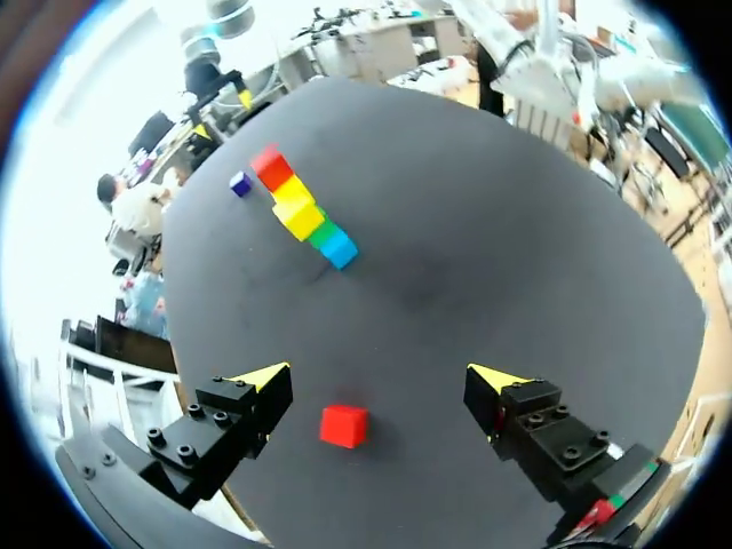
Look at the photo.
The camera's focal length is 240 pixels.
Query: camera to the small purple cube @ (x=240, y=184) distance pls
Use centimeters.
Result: 36.4 centimeters
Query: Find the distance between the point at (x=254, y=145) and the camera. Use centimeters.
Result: 46.9 centimeters
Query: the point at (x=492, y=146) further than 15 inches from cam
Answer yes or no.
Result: no
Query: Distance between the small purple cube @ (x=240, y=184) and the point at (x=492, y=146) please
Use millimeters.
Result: 422 millimeters
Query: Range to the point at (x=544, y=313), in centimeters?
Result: 18.6 centimeters
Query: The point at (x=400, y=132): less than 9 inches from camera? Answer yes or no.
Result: no
